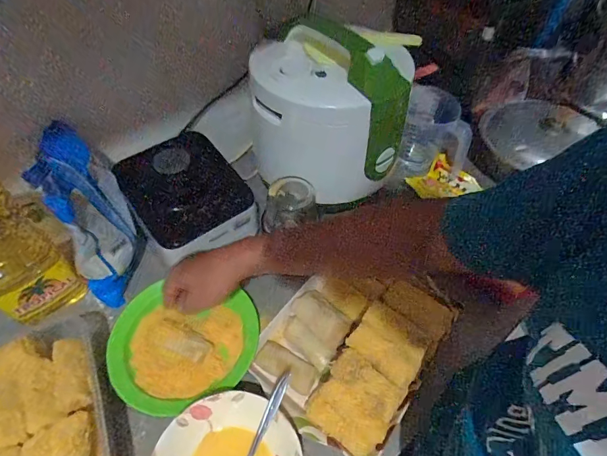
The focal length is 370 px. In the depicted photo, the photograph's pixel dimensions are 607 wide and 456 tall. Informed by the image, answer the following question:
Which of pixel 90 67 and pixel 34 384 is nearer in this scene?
pixel 34 384

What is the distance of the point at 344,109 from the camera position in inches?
19.72

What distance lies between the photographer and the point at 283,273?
0.585 meters

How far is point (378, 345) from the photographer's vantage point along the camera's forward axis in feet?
1.562

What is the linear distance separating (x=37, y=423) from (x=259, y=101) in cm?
49.0

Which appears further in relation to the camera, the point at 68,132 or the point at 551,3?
the point at 551,3

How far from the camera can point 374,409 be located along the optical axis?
441 mm

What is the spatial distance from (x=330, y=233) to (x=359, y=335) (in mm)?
161

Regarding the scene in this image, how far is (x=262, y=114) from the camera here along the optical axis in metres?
0.558

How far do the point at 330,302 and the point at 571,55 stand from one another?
0.691 m

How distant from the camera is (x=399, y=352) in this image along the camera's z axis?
46.9 centimetres

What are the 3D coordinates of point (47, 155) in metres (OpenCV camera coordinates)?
(-0.310, -0.087, 0.444)

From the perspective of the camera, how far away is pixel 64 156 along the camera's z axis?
469 mm

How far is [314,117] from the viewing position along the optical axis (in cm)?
51.7

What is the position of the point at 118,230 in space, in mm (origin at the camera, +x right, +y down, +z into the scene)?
(-275, 3, 545)

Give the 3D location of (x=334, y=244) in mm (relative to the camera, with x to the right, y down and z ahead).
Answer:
(48, 26, 571)

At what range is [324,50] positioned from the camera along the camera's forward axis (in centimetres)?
54.6

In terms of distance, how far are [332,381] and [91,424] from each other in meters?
0.277

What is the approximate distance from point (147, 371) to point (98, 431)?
0.095 meters

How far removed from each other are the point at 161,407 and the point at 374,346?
28.5 centimetres

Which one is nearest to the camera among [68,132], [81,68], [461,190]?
[68,132]

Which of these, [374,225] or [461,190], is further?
[461,190]

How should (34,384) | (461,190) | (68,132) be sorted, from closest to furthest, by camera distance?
(34,384)
(68,132)
(461,190)
